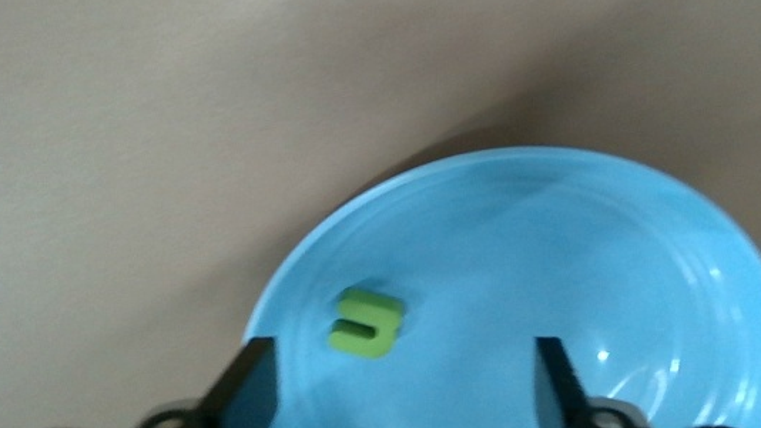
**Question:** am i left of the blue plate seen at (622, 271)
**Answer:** yes

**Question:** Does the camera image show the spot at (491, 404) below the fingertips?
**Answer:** yes

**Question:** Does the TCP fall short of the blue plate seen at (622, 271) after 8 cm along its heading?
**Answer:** no

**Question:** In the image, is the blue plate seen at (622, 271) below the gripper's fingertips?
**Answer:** no

